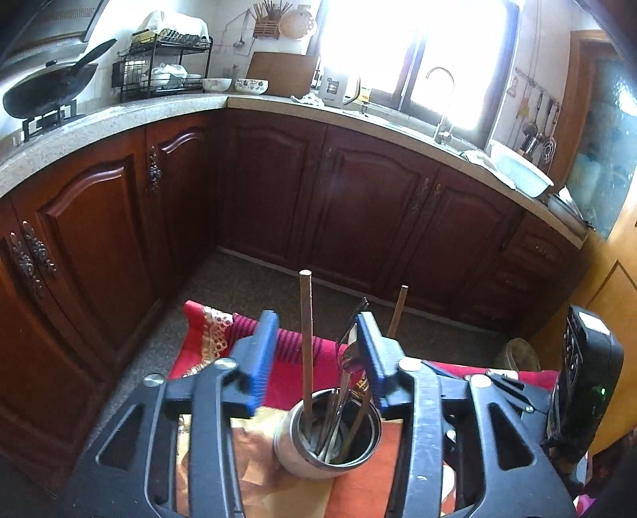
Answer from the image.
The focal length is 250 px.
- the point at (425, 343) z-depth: 40.8 in
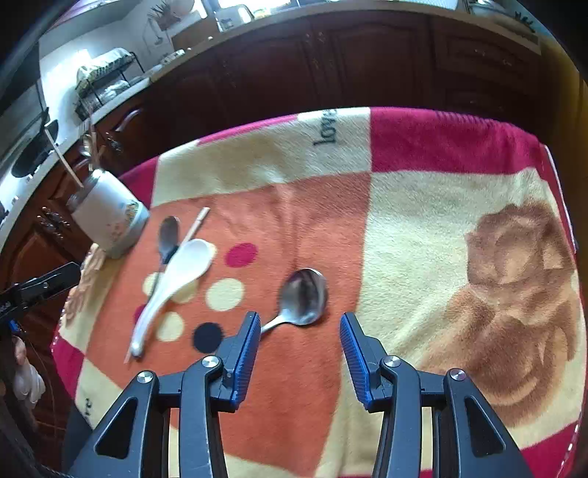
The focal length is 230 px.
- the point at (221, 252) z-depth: 8.7 in
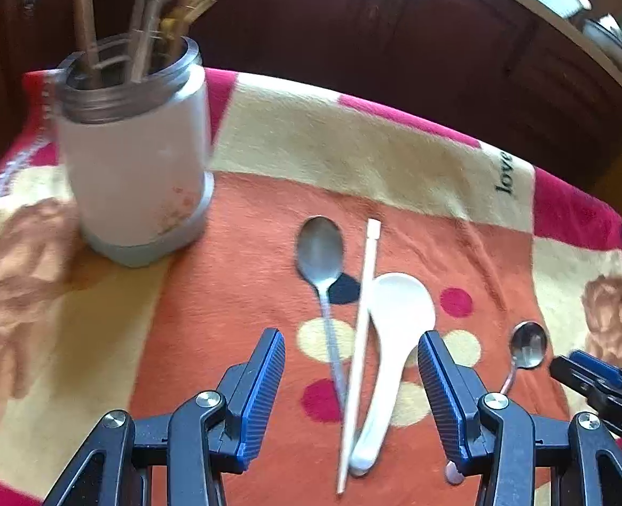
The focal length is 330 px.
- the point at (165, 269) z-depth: 8.3 in
